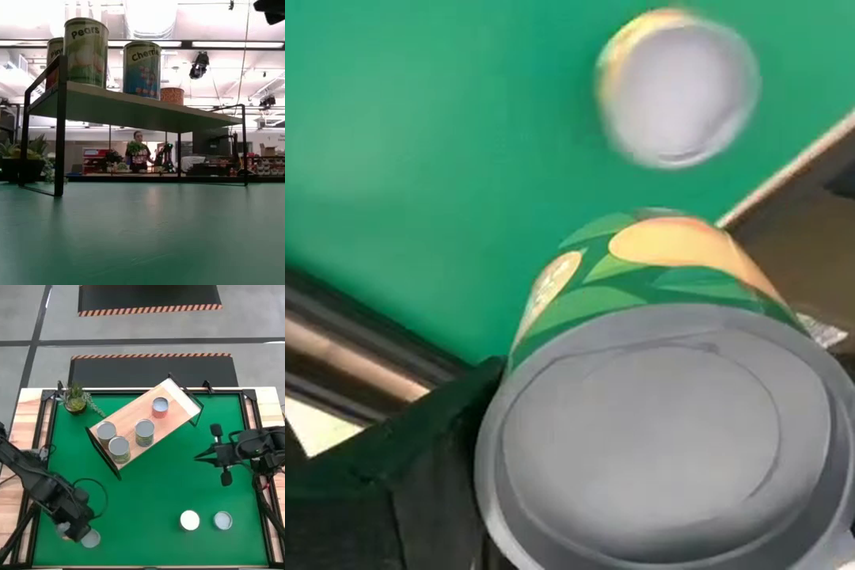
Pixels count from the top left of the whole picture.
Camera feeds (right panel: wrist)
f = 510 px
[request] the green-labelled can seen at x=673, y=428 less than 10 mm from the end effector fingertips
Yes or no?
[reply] no
